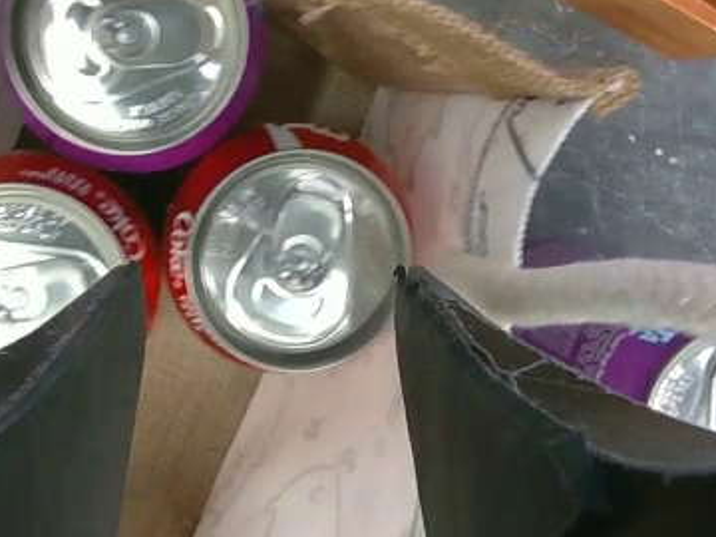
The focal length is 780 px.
Operator: Please work out how wide the Coke can near (289, 237) is. Give it in millimetres. Answer in JSON.
Robot: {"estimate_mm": 59}
Operator: Calculate the distance from the purple soda can near (130, 28) to the Coke can near (289, 237). Give it in millimetres. Answer in JSON.
Robot: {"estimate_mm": 60}
